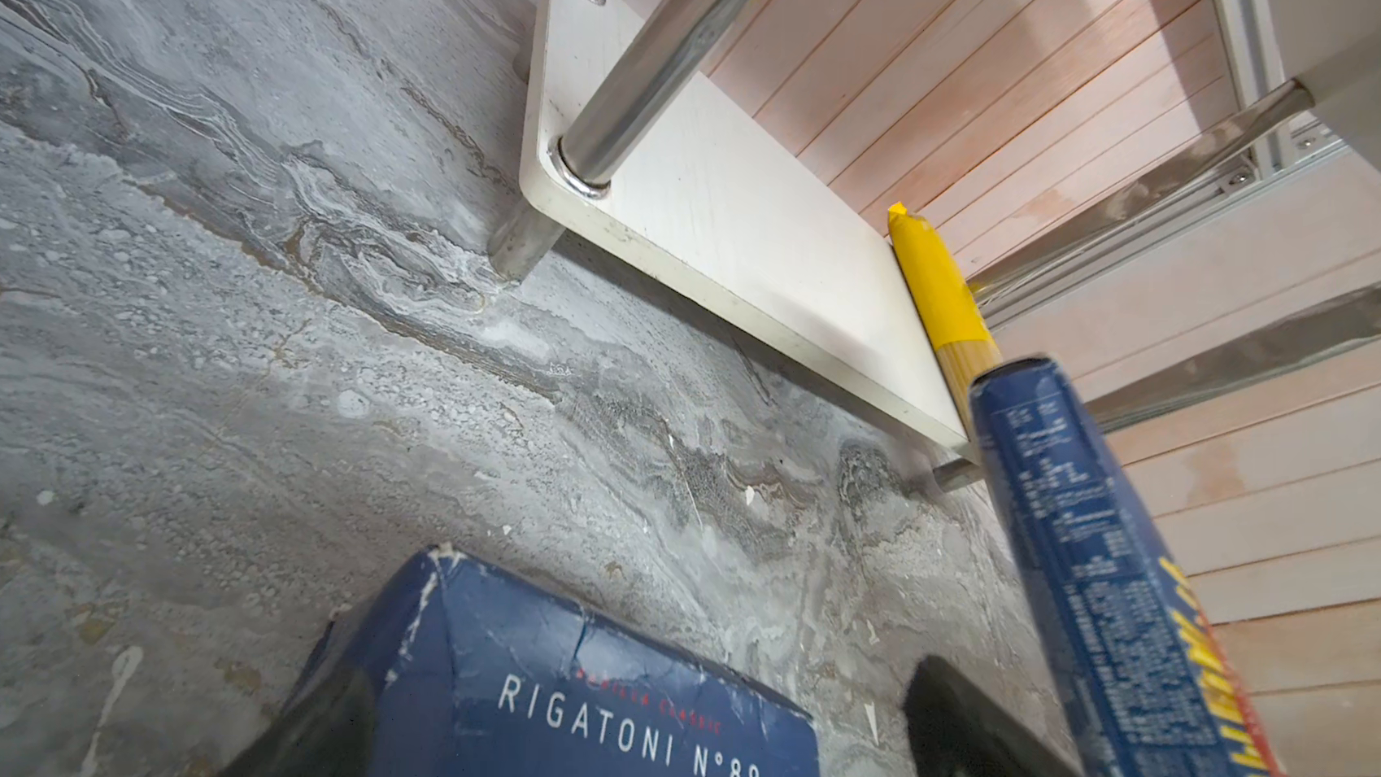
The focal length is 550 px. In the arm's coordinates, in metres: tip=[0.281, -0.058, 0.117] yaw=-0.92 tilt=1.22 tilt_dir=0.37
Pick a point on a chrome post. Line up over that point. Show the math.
Chrome post: pixel (684, 43)
Going straight down, the gripper lands at: (520, 726)
Gap right in the picture ~ 0.000 m
Gap up in the picture ~ 0.181 m
Picture right, in the arm's axes = (cos(yaw), sin(yaw)) = (cos(-0.92), sin(-0.92)) = (0.606, -0.796)
Picture up, in the arm's axes = (-sin(yaw), cos(yaw)) = (0.796, 0.606)
Move = gap right * picture right + gap up * picture up = 0.000 * (0.606, -0.796) + 0.181 * (0.796, 0.606) = (0.144, 0.110) m
Goal = tip + move = (0.281, -0.058) + (0.144, 0.110) = (0.425, 0.052) m
Length of the move = sqrt(0.144**2 + 0.110**2) = 0.181 m
Lined up before moving (within 0.02 m)? 0.181 >= 0.02, so no
